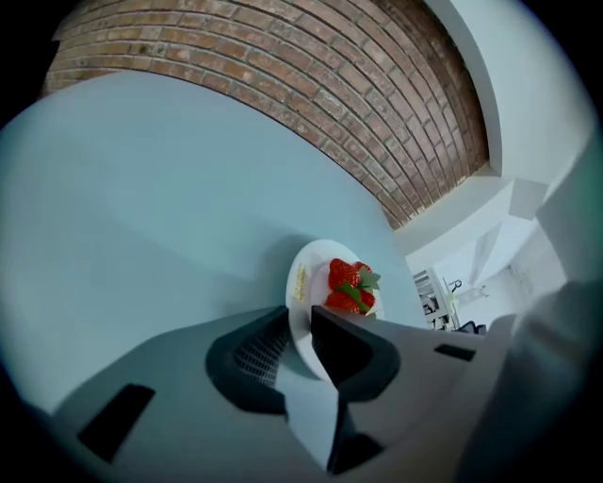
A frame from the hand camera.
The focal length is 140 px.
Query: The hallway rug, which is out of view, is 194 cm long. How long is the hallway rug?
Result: 194 cm long
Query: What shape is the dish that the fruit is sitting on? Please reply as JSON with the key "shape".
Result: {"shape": "round"}
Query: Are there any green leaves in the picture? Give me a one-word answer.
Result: Yes
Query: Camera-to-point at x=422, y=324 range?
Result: Close to 0.275m.
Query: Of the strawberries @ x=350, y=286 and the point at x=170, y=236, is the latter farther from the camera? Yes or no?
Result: no
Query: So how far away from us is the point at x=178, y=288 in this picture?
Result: 0.080m, roughly.
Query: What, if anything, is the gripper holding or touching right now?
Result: It appears to be gripping the rim of a white plate.
